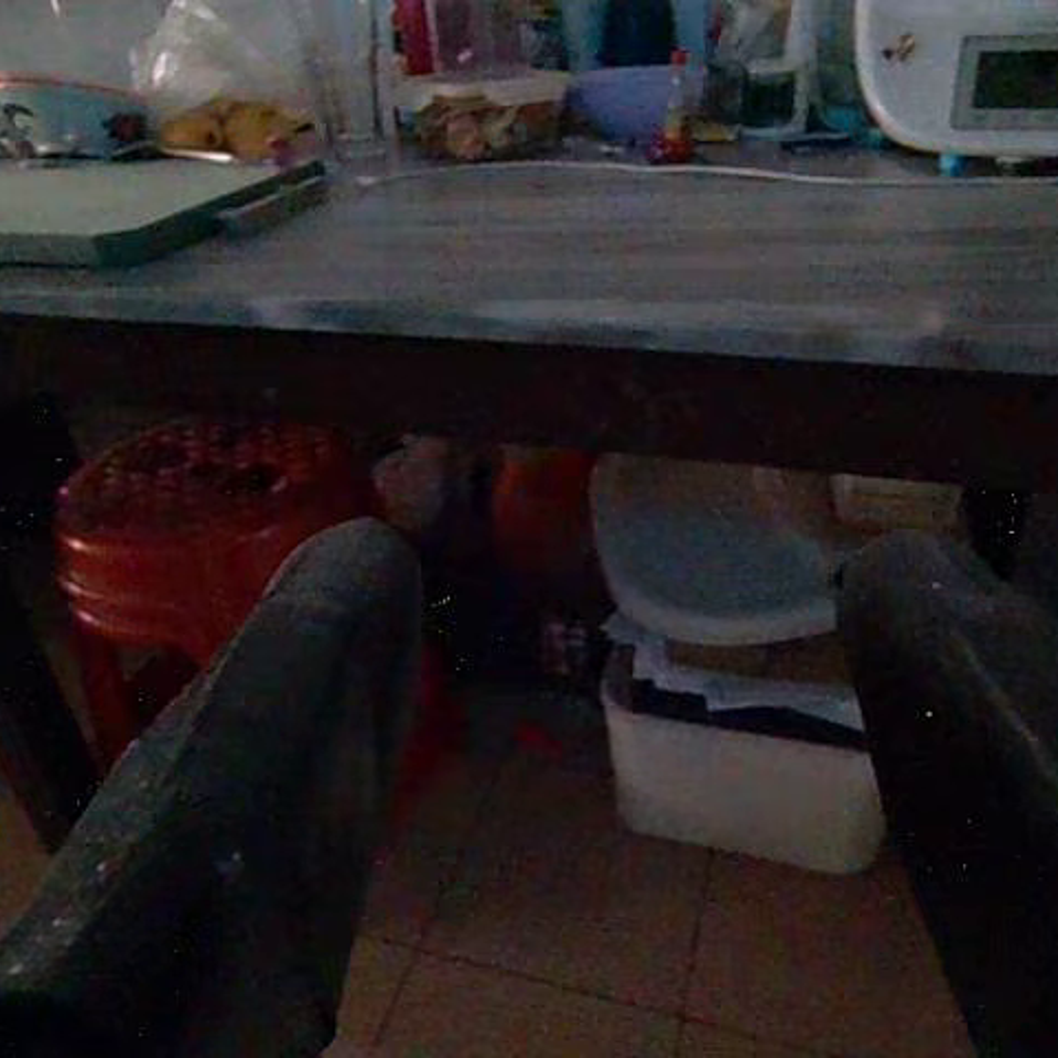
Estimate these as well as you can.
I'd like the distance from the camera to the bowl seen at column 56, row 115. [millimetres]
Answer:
776 mm
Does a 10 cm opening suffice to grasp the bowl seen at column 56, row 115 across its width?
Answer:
Yep
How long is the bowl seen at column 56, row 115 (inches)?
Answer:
4.9 in
